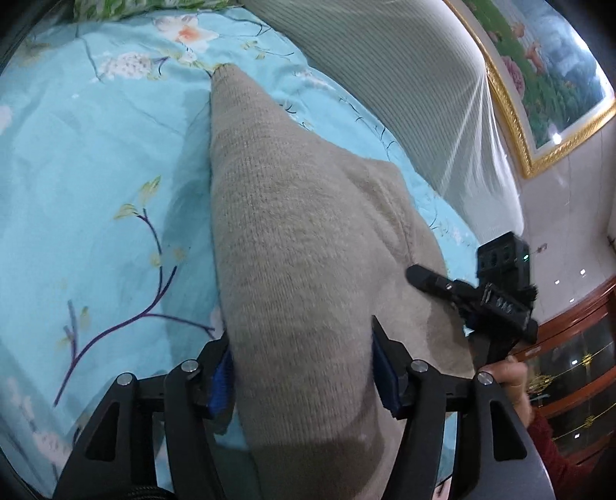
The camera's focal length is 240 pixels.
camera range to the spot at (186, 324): 9.6 centimeters
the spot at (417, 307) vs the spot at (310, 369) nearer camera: The spot at (310, 369)
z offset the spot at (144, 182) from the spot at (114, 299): 2.8 centimeters
